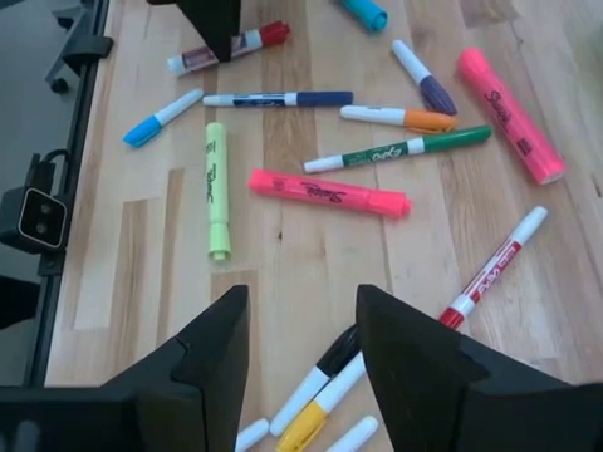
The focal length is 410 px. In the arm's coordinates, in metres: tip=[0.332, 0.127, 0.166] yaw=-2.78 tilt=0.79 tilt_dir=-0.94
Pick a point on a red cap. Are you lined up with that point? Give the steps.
Red cap: at (275, 32)
Going straight down, the gripper lands at: (348, 356)
Error right in the picture ≈ -0.044 m
Error up in the picture ≈ 0.290 m
Picture right, in the arm's axes = (cos(yaw), sin(yaw)) = (cos(-2.78), sin(-2.78)) = (-0.935, -0.354)
Picture up, in the arm's axes = (-sin(yaw), cos(yaw)) = (0.354, -0.935)
Move = error right · picture right + error up · picture up = -0.044 · (-0.935, -0.354) + 0.290 · (0.354, -0.935) = (0.144, -0.256) m
Target = tip + move = (0.332, 0.127) + (0.144, -0.256) = (0.476, -0.129) m
Distance to move = √(0.144² + (-0.256)²) = 0.294 m
Lined up (within 0.02 m)? 0.294 ≥ 0.02, so no
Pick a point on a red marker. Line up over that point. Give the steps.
Red marker: at (275, 183)
Going straight down, the gripper lands at: (348, 356)
Error right in the picture ≈ -0.045 m
Error up in the picture ≈ 0.128 m
Picture right, in the arm's axes = (cos(yaw), sin(yaw)) = (cos(-2.78), sin(-2.78)) = (-0.935, -0.354)
Picture up, in the arm's axes = (-sin(yaw), cos(yaw)) = (0.354, -0.935)
Move = error right · picture right + error up · picture up = -0.045 · (-0.935, -0.354) + 0.128 · (0.354, -0.935) = (0.087, -0.104) m
Target = tip + move = (0.332, 0.127) + (0.087, -0.104) = (0.419, 0.023) m
Distance to move = √(0.087² + (-0.104)²) = 0.136 m
Lined up to begin with (within 0.02 m)? 0.136 ≥ 0.02, so no
